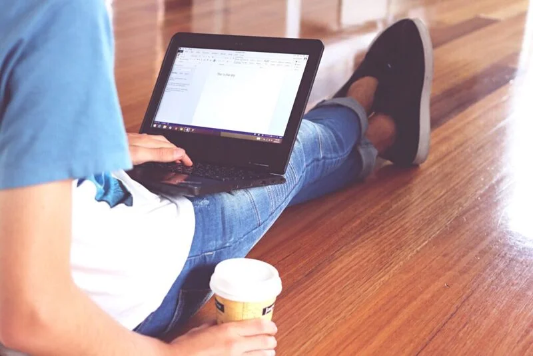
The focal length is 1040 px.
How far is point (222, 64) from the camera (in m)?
1.696
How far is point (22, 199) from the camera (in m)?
1.135
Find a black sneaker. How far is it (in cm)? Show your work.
Position in the image: (408, 95)
Opposite edges: (406, 165), (412, 20)
Size in the image = √((412 − 406)² + (165 − 20)²) = 145 px
Physical size ≈ 28.3 cm
Depth = focal length × physical size ÷ size in the image = 1040 × 28.3 ÷ 145 = 203.0 cm
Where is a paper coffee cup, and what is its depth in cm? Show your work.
Position in the image: (244, 289)
Opposite edges: (214, 297), (280, 281)
Size in the image = √((280 − 214)² + (297 − 281)²) = 68 px
Physical size ≈ 9.1 cm
Depth = focal length × physical size ÷ size in the image = 1040 × 9.1 ÷ 68 = 139.2 cm
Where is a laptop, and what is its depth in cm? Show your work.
Position in the image: (228, 110)
Opposite edges: (148, 187), (314, 39)
Size in the image = √((314 − 148)² + (187 − 39)²) = 222 px
Physical size ≈ 35.4 cm
Depth = focal length × physical size ÷ size in the image = 1040 × 35.4 ÷ 222 = 165.8 cm
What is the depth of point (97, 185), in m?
1.360
